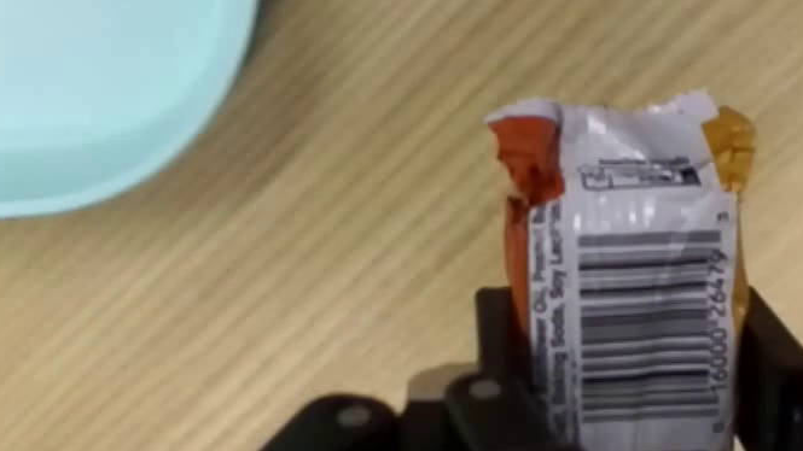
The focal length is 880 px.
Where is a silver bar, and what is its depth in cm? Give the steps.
Location: (643, 187)
Opposite edges: (519, 324), (742, 312)
Size in the image = √((742 − 519)² + (324 − 312)²) = 223 px
Physical size ≈ 3.6 cm
Depth = focal length × physical size / size in the image = 880 × 3.6 / 223 = 14.2 cm
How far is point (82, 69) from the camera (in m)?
0.236
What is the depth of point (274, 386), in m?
0.254
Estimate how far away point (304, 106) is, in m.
0.240
